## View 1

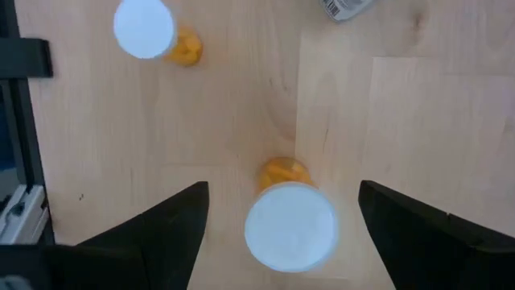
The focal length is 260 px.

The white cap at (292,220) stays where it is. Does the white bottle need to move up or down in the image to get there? down
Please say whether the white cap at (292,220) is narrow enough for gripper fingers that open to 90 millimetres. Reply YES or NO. YES
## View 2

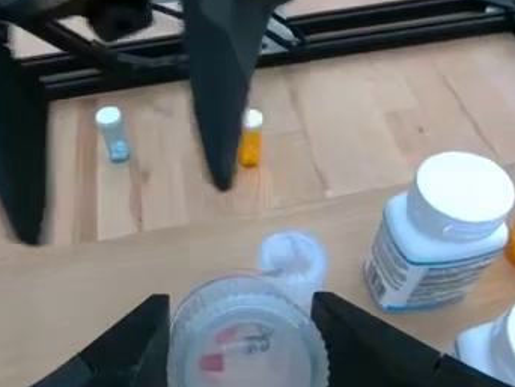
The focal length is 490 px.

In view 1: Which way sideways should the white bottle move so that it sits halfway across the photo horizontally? left
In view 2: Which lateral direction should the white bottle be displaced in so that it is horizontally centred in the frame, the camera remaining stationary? left
